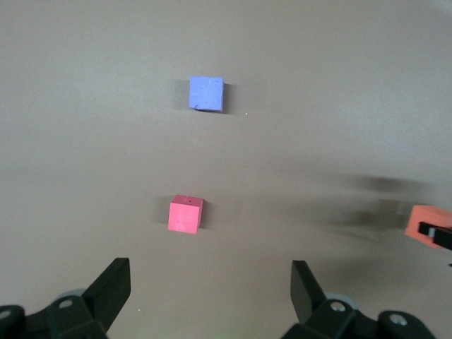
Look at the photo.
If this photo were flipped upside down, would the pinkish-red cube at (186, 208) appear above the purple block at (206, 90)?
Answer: Yes
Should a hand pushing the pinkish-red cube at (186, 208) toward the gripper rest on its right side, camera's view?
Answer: No
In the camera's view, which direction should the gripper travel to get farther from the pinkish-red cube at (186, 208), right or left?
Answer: Right
